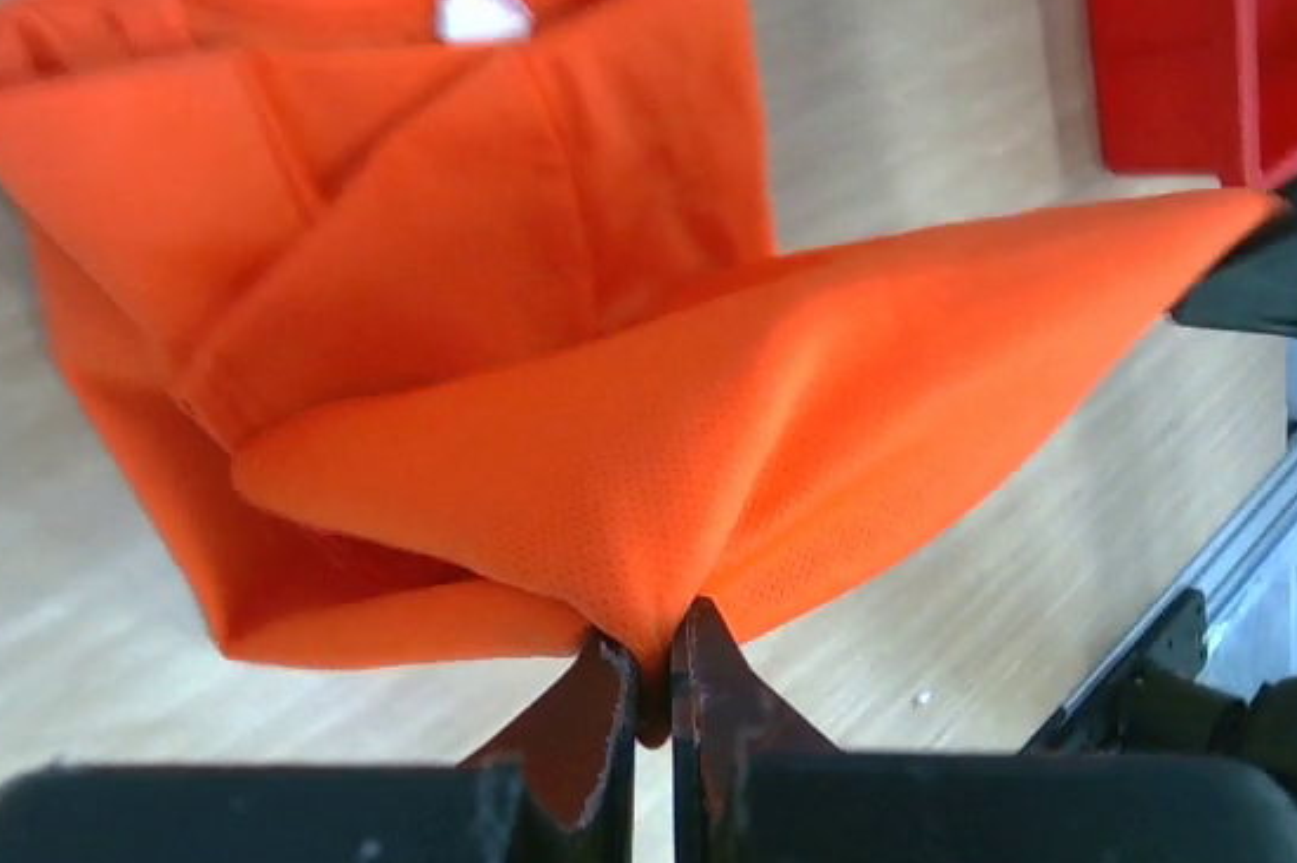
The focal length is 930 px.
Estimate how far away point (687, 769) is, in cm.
8.1
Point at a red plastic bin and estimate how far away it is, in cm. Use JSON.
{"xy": [1251, 43], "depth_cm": 39.3}
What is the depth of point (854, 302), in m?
0.170
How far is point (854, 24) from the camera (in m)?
0.357
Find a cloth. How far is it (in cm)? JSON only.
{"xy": [442, 347], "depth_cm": 26.7}
